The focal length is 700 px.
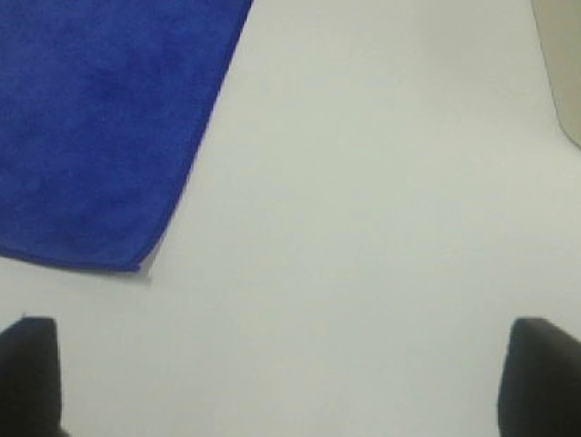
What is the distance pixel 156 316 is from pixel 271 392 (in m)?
0.064

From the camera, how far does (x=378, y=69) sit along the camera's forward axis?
1.364 ft

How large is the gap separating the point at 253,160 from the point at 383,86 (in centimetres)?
9.4

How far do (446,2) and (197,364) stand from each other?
0.282 metres

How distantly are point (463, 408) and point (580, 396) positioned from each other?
8.94 inches

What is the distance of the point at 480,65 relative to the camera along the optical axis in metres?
0.423

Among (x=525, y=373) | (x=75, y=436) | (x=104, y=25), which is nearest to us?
(x=525, y=373)

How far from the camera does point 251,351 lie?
323mm

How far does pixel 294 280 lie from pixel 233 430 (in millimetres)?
76

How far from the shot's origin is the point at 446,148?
0.388m

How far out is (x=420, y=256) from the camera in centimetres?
35.3

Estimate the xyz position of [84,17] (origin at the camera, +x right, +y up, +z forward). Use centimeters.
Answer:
(-12.4, 12.1, 41.8)

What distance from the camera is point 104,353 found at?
0.319 m

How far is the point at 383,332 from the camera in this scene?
332 mm

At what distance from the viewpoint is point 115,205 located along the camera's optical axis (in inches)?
13.95

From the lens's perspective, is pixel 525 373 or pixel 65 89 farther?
pixel 65 89

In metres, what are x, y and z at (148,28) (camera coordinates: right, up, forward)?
(-0.086, 0.114, 0.417)

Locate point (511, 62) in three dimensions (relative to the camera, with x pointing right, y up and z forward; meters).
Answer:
(0.134, 0.094, 0.425)

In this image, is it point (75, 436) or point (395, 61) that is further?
point (395, 61)

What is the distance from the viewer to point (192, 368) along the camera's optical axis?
1.043 feet

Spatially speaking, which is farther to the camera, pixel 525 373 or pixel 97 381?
pixel 97 381

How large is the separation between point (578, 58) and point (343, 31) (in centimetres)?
13.8

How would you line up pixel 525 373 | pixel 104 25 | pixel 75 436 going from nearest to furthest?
pixel 525 373, pixel 75 436, pixel 104 25
